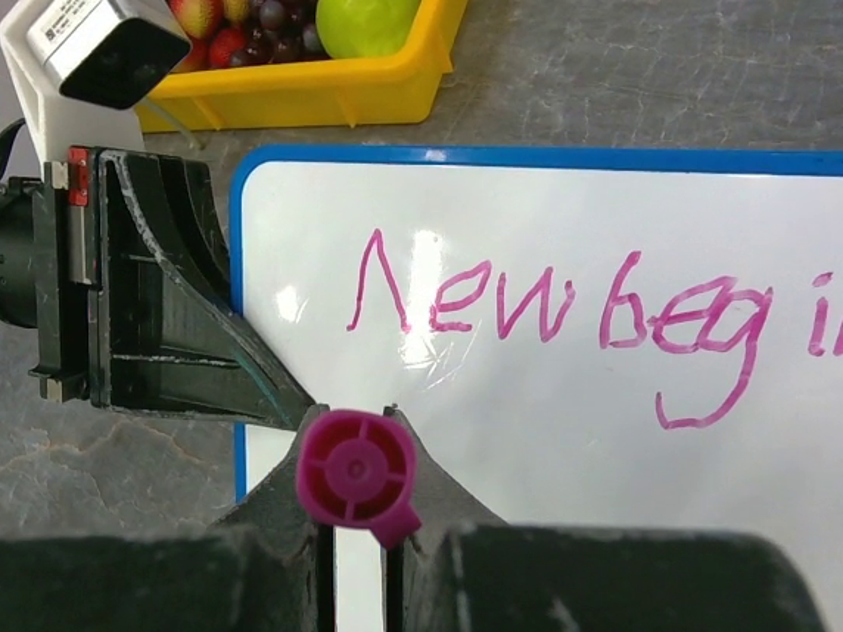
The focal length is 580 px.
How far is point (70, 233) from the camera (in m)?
0.211
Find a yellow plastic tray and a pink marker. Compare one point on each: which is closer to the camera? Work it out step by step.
Yellow plastic tray: at (386, 89), depth ≈ 35.9 cm
Pink marker: at (357, 467), depth ≈ 7.7 cm
Comparison: 7.7 < 35.9
Closer to the camera: pink marker
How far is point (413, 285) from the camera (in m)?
0.197
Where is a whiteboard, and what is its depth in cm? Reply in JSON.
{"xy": [602, 332], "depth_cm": 17.0}
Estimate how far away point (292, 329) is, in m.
0.225
